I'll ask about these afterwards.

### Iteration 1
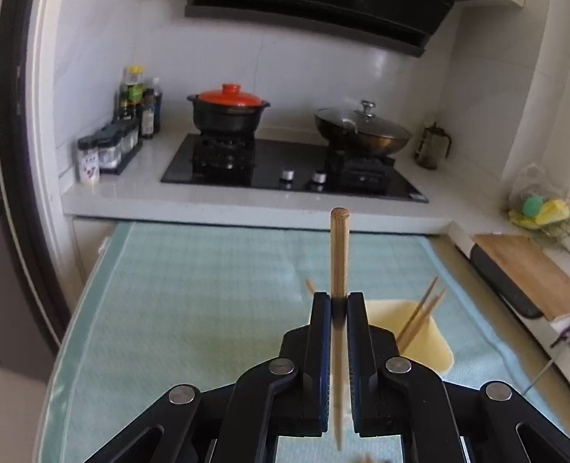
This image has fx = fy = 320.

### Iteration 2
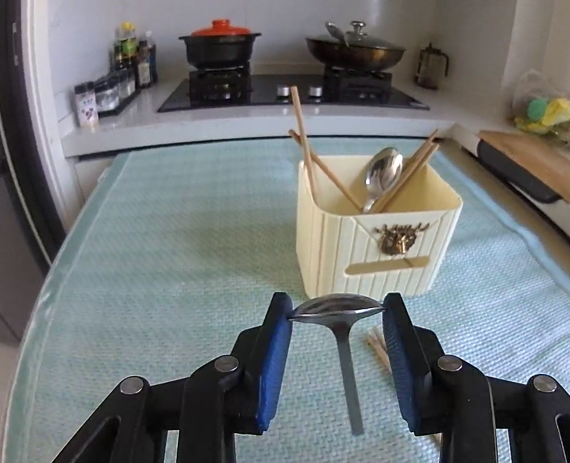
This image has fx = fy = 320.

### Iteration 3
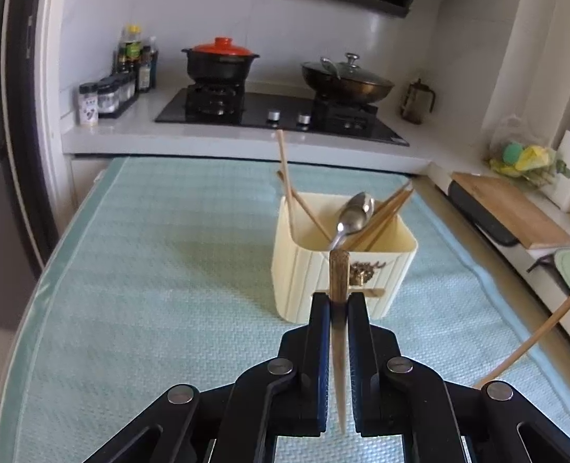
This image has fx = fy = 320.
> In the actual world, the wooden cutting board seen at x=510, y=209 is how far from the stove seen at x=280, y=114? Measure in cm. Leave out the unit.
70.3
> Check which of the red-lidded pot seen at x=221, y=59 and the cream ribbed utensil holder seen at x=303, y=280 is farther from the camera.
red-lidded pot
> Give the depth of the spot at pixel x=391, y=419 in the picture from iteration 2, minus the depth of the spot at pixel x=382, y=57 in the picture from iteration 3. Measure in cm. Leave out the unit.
-93.6
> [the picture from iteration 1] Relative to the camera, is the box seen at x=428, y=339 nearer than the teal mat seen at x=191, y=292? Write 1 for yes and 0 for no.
1
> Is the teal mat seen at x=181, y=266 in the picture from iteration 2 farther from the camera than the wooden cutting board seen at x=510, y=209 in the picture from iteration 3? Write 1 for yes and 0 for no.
0
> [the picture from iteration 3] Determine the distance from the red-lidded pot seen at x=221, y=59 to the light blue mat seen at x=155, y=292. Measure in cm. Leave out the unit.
70.6
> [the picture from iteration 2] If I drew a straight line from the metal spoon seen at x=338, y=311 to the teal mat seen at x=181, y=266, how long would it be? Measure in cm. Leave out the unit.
32.9
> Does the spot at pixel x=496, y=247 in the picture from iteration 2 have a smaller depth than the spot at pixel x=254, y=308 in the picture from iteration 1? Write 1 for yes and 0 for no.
1
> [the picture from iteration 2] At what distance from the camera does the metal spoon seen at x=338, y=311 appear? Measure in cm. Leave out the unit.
11.0
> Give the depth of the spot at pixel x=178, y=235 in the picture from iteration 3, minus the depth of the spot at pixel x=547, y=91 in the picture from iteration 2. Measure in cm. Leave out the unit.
-14.2
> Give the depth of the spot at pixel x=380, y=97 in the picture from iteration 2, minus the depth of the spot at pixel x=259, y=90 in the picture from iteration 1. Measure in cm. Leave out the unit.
-24.4
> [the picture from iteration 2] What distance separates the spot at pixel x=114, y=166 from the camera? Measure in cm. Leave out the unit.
62.6
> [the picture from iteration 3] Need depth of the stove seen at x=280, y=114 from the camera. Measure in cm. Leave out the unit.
94.7
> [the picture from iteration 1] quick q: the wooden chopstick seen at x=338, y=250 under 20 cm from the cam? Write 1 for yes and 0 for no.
1
